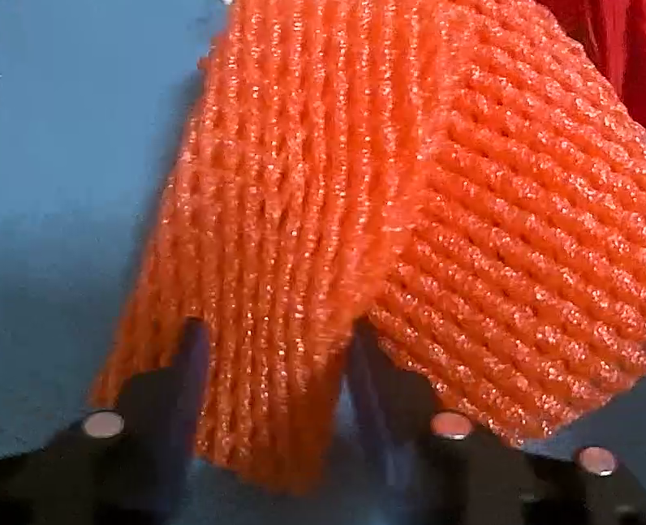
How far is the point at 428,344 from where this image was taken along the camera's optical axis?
0.107 metres

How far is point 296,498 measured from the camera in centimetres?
13.2

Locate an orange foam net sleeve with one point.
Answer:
(405, 184)

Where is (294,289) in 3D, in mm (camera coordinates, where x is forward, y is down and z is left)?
(111, 6, 6)

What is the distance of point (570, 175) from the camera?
102 millimetres

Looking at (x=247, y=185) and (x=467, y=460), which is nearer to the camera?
(x=467, y=460)

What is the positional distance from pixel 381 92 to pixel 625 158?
0.062m

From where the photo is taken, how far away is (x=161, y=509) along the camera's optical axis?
2.52 inches

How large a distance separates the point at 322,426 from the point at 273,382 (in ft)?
0.054

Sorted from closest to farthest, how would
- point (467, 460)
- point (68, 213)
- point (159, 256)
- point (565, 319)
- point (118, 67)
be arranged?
point (467, 460), point (565, 319), point (159, 256), point (68, 213), point (118, 67)

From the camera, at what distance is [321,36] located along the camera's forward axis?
0.366 ft

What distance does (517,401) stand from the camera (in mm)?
104

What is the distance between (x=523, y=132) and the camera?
0.104m

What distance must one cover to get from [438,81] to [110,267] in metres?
0.113

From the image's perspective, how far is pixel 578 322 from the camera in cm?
9.9

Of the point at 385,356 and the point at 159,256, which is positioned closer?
the point at 385,356

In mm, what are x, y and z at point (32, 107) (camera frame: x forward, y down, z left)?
(169, -61, 116)
